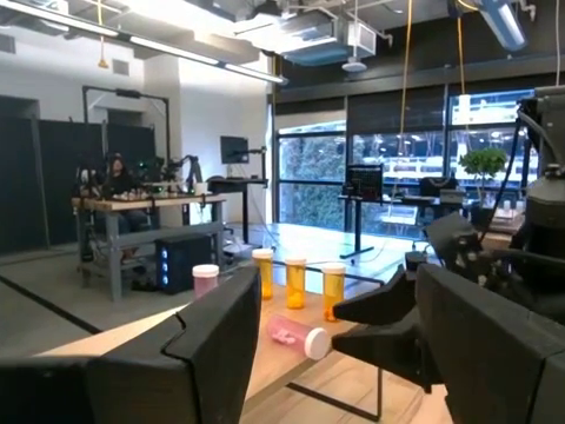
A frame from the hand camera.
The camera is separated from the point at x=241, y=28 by 3.98 m.
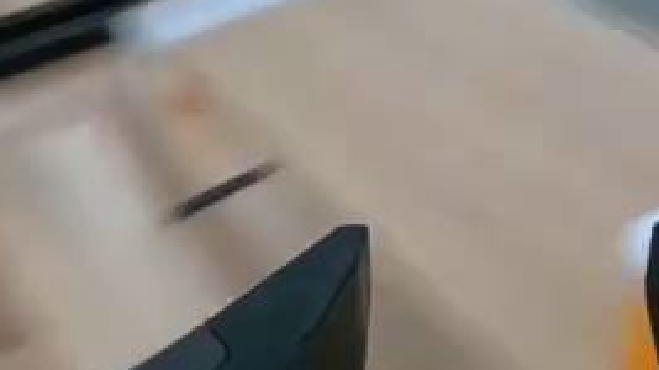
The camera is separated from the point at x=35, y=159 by 0.60 m.
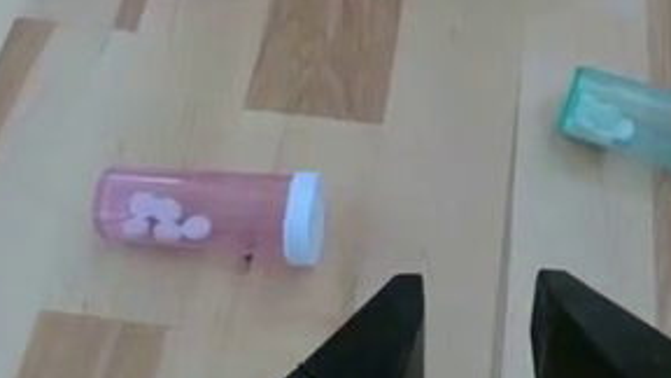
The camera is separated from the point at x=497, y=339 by 0.21 m.
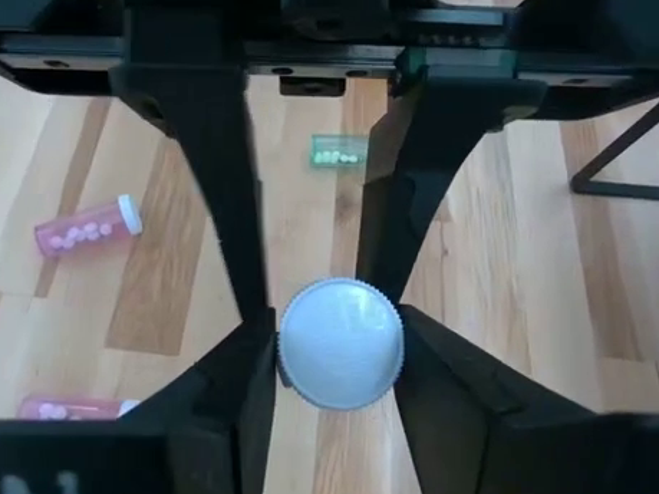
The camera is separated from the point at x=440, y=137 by 0.11 m.
